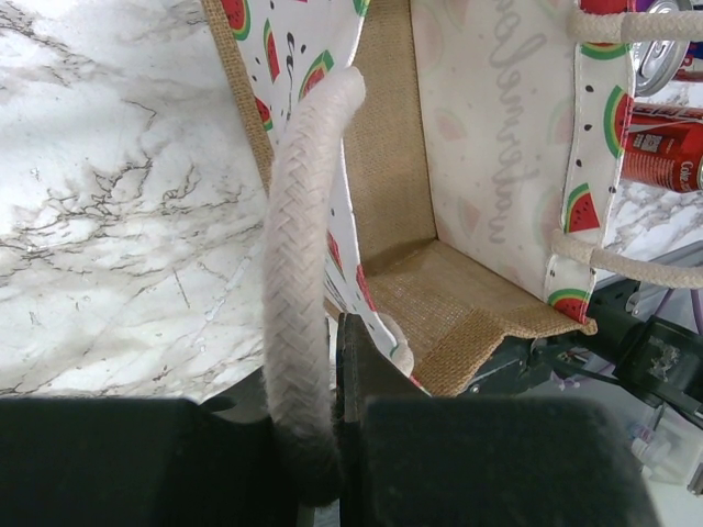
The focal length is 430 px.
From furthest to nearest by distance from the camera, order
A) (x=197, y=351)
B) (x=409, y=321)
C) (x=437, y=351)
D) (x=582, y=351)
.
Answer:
1. (x=582, y=351)
2. (x=197, y=351)
3. (x=409, y=321)
4. (x=437, y=351)

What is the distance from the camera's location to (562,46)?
0.203 meters

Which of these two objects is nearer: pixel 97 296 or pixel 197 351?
pixel 97 296

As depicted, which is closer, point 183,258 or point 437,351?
point 437,351

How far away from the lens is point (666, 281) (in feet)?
0.669

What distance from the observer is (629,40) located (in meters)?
0.174

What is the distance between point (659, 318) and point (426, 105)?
365 millimetres

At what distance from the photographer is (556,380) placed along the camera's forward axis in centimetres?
58.1

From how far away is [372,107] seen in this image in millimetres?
296

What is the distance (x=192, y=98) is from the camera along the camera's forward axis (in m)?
0.244

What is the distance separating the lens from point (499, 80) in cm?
24.1

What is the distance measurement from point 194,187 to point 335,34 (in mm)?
166

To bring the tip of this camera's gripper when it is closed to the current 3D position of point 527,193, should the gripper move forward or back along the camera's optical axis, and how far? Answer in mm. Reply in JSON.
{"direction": "forward", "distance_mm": 103}

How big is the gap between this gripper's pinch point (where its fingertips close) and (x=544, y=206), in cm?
16.2

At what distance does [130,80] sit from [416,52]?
179 mm

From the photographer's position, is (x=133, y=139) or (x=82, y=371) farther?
(x=82, y=371)

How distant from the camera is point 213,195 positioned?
0.272m

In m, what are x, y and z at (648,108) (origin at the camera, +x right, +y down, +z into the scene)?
(0.247, -0.136, 0.359)

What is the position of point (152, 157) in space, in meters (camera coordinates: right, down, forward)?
(-0.117, -0.065, 0.247)

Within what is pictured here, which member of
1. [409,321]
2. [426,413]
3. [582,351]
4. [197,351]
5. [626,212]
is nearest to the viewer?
[426,413]

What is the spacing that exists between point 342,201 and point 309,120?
76 mm

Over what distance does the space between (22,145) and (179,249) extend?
9.6 cm

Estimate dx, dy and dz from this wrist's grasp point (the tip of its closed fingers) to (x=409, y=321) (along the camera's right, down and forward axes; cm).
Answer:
(3.9, 1.2, 10.7)

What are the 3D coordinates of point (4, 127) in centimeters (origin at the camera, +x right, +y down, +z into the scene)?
(-17.3, -7.0, 21.1)

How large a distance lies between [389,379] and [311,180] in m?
0.046

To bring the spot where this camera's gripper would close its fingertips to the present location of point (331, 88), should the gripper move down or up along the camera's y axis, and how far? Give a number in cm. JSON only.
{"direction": "up", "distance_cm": 5.1}

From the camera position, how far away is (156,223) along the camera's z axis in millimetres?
263
